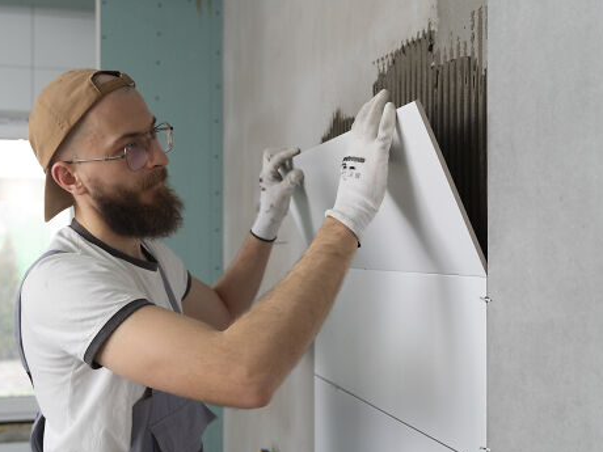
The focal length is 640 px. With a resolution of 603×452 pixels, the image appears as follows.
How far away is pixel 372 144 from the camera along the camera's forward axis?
39.0 inches

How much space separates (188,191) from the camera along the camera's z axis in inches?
102

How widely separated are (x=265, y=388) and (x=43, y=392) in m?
0.52

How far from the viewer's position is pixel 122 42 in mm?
2517

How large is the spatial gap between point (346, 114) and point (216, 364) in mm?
701

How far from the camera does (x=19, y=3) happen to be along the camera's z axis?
309 cm

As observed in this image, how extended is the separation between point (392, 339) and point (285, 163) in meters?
0.50

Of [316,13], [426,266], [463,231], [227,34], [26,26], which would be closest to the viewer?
[463,231]

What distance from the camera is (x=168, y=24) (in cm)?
258

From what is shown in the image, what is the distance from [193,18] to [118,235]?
5.21 feet

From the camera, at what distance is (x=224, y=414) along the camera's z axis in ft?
8.42

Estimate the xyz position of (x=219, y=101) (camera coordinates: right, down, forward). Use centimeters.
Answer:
(-34, -51, 262)

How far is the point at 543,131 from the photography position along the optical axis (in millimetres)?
704

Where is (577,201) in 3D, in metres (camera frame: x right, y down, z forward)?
(0.27, -0.02, 0.65)

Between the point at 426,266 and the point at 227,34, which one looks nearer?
the point at 426,266

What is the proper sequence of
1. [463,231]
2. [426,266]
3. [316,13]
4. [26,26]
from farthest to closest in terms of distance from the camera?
1. [26,26]
2. [316,13]
3. [426,266]
4. [463,231]

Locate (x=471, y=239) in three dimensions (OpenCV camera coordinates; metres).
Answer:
(0.22, 0.02, 0.86)

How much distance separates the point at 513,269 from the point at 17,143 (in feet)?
9.97

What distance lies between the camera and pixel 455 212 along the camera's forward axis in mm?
873

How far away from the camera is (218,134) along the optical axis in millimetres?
2619

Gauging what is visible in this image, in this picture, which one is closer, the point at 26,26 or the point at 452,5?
the point at 452,5

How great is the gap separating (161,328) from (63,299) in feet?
0.67

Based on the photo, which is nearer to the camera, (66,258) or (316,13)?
(66,258)
